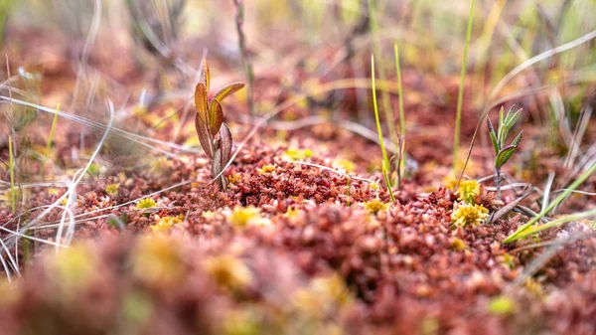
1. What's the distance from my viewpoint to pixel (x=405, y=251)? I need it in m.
0.247 m.
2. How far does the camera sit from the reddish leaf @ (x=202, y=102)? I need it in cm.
28.5 cm.
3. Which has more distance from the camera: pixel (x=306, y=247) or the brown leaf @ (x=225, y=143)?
The brown leaf @ (x=225, y=143).
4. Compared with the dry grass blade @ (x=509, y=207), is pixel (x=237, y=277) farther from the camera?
Nope.
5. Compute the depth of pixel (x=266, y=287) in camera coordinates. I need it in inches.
8.1 in.
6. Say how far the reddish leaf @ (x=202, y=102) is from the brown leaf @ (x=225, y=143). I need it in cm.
2.4 cm.
